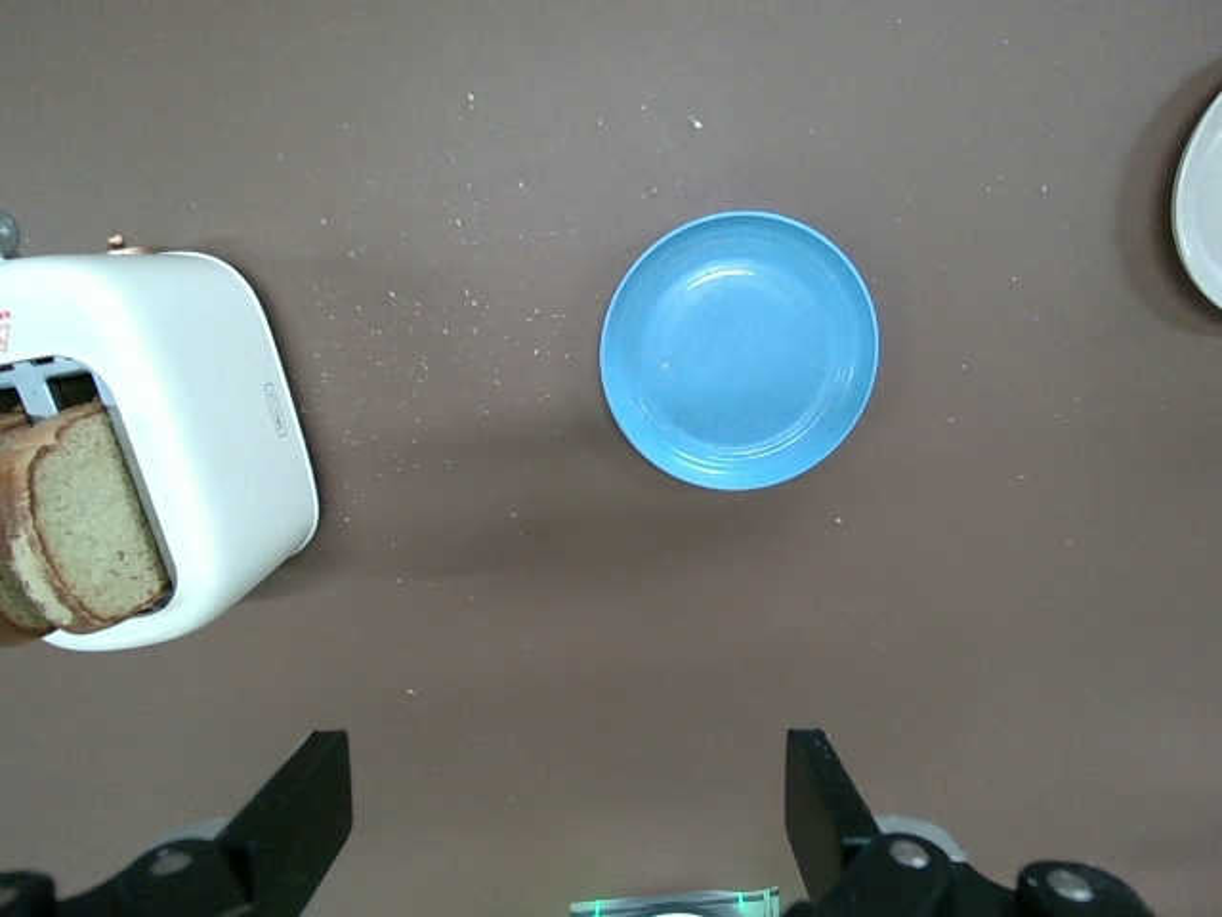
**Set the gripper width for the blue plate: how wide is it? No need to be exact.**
197 millimetres

